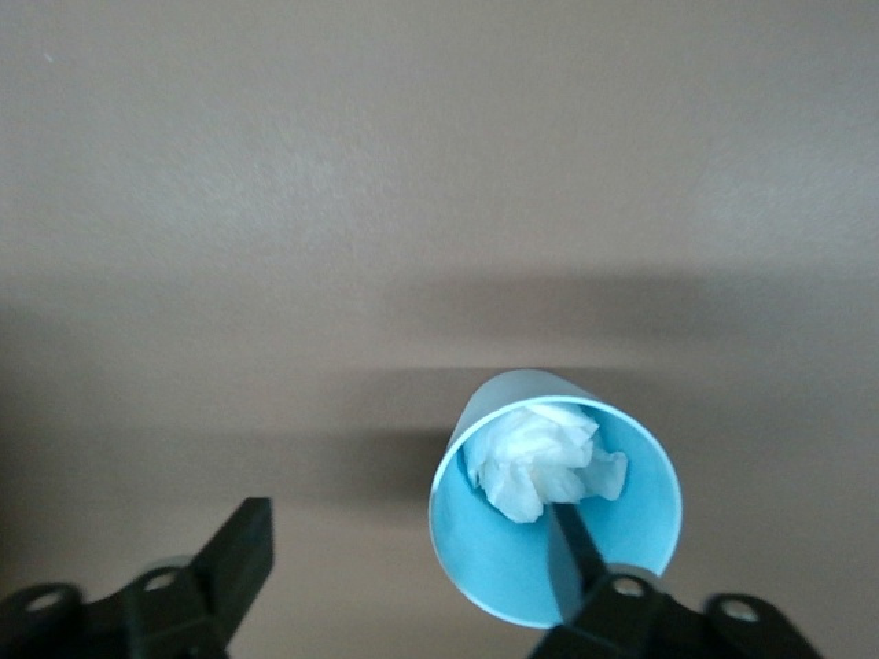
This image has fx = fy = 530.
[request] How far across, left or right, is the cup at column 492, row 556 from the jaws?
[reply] 1.1 inches right
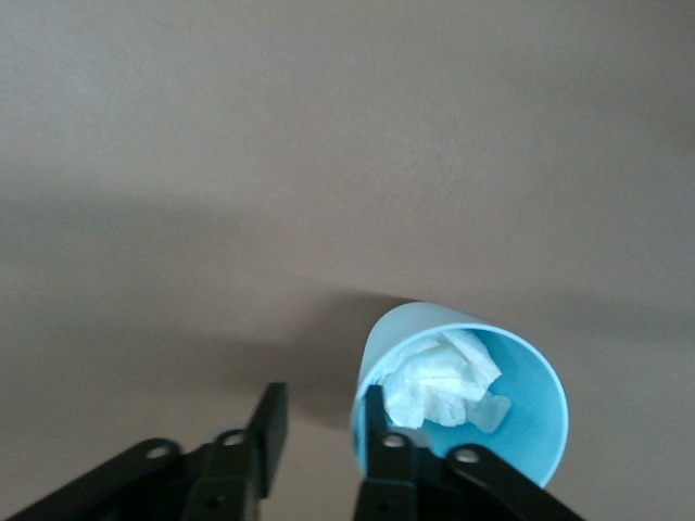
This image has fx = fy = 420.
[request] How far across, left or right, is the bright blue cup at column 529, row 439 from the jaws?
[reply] 3.3 inches right
